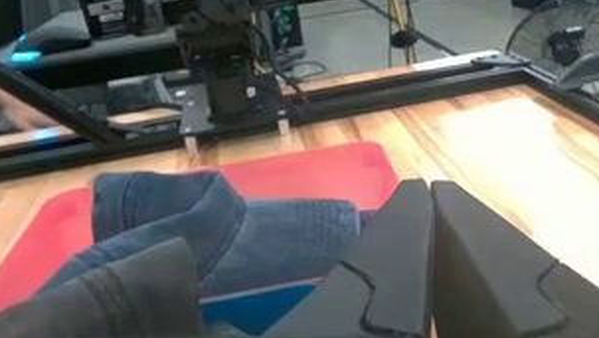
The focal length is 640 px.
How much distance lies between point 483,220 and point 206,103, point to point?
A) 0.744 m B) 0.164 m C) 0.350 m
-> A) 0.744 m
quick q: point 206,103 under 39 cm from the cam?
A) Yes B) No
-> B) No
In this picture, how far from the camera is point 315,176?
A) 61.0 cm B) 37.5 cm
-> A) 61.0 cm
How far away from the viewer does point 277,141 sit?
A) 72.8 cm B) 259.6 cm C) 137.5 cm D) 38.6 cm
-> A) 72.8 cm
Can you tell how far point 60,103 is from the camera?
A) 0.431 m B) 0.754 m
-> B) 0.754 m
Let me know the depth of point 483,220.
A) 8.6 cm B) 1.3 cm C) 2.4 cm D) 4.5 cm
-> A) 8.6 cm
